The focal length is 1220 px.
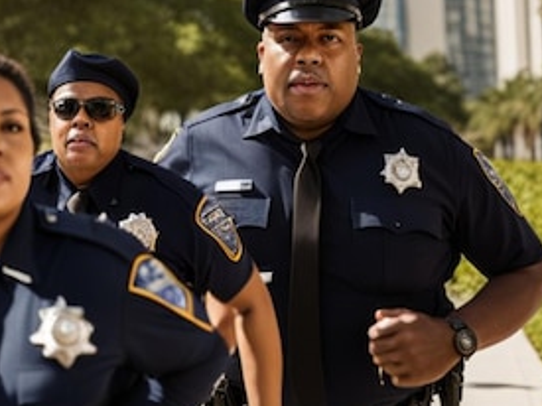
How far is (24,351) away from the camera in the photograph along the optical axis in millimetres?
2053

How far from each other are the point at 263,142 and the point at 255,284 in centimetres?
63

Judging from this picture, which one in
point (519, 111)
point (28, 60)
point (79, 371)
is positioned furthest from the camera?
point (519, 111)

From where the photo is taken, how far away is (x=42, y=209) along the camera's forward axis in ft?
7.51

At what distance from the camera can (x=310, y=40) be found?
11.0ft

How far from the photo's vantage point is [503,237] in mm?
3365

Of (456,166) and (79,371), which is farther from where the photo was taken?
(456,166)

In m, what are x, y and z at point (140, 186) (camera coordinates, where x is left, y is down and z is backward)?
(0.38, -0.05, -3.59)

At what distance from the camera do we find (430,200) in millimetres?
3329

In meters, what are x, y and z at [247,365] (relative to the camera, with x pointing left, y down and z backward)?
(0.06, 0.39, -2.95)

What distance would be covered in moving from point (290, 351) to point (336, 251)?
29cm

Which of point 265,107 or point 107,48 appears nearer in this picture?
point 265,107

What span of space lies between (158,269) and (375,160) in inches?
49.7

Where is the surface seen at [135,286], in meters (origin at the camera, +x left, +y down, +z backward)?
(0.24, 0.15, -2.15)

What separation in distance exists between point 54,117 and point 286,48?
1.00 meters

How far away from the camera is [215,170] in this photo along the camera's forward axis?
3.54 m

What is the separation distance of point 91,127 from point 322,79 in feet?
3.14

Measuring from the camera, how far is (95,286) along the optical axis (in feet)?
6.97

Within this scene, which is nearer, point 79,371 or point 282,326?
point 79,371

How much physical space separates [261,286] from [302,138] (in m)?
0.61

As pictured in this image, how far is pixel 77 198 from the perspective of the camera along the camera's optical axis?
3789mm

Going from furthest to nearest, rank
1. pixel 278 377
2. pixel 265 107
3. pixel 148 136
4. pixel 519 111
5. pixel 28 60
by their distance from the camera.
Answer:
pixel 519 111, pixel 148 136, pixel 28 60, pixel 265 107, pixel 278 377

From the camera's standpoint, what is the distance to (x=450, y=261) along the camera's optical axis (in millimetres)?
3454
